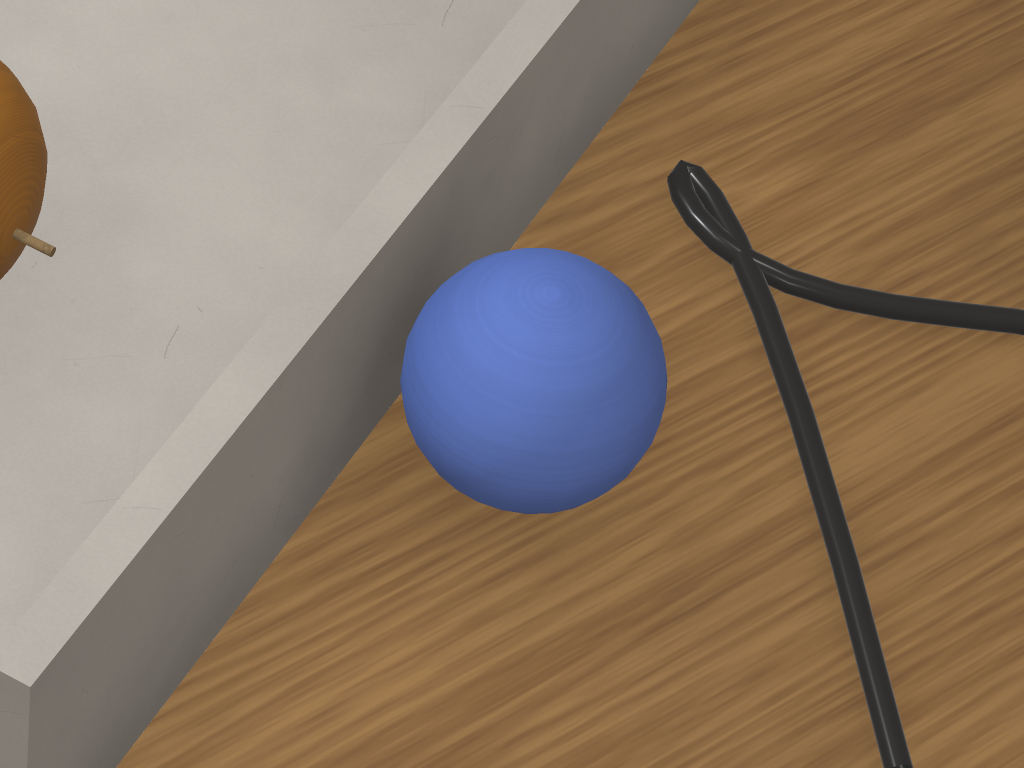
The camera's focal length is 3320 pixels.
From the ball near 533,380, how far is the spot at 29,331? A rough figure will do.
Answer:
5 inches
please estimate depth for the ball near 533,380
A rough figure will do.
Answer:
29 inches
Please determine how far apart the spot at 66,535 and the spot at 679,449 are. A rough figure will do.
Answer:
6 inches
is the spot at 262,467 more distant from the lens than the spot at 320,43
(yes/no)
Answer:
no
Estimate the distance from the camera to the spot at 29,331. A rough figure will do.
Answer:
31 inches
